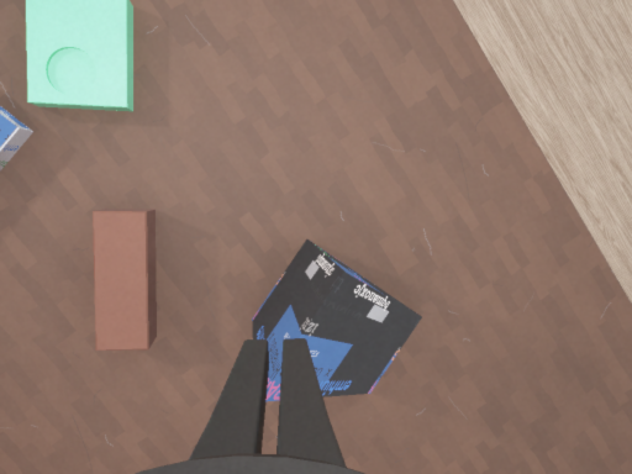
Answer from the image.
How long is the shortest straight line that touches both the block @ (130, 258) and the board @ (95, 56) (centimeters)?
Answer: 6.1
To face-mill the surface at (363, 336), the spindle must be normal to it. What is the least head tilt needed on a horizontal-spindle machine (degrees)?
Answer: 37
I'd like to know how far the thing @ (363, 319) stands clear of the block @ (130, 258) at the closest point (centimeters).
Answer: 6.2
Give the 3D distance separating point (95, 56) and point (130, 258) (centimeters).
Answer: 12.1
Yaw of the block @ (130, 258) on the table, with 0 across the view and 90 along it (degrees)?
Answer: 89
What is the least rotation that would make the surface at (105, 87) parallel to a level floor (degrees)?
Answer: 0
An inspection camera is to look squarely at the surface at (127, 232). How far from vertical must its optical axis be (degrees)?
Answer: 0
